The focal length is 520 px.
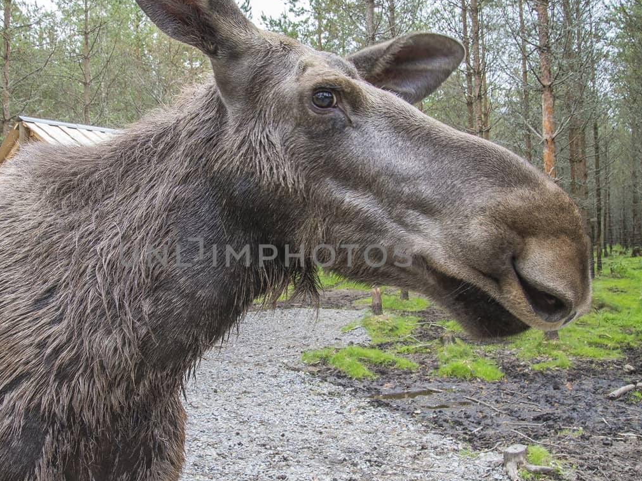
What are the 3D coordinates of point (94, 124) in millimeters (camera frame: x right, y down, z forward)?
(-7620, -3912, 16875)

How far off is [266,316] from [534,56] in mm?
11614

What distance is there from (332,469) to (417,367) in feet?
13.0

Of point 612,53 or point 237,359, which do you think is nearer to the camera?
point 237,359

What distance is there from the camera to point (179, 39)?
5.48ft

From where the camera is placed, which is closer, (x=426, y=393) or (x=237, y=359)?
(x=426, y=393)

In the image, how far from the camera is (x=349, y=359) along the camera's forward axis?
29.0ft

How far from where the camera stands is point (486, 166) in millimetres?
1477

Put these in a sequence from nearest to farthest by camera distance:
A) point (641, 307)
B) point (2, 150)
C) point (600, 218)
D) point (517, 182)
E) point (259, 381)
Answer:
point (517, 182), point (2, 150), point (259, 381), point (641, 307), point (600, 218)

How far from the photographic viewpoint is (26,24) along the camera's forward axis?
1283cm

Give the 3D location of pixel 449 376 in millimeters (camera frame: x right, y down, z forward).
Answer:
(1929, 2084, 8184)

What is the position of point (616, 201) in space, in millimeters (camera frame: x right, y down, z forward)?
(21967, -2912, 42005)

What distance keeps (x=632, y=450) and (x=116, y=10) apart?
1762cm

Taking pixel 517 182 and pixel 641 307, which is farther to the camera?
pixel 641 307

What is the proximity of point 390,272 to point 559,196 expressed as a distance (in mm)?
495

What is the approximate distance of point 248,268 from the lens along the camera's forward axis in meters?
1.63

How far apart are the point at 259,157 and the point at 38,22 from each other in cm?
1455

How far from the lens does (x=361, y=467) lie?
16.3 feet

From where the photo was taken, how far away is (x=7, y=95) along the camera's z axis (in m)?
11.6

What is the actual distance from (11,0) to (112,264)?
1299cm

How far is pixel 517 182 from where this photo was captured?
4.70 ft

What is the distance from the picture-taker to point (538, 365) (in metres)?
8.65

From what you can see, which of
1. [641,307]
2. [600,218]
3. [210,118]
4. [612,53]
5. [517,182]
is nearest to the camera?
[517,182]
